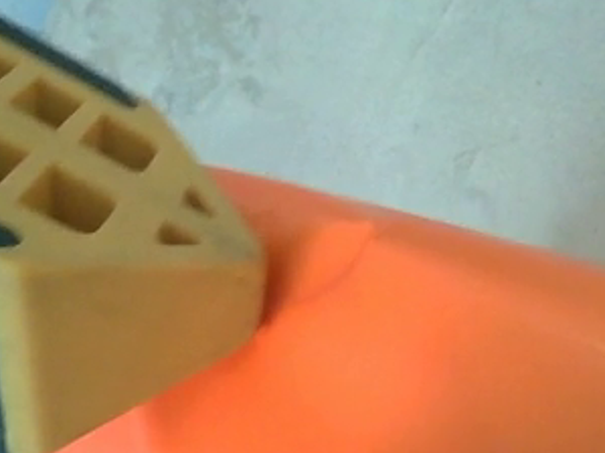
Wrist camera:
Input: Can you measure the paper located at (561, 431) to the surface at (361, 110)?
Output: 25.7 cm.
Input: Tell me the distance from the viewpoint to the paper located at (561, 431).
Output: 8.0 cm.
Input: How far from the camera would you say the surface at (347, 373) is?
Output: 10.2 cm.
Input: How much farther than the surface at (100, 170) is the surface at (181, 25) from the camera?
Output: 33.6 cm.
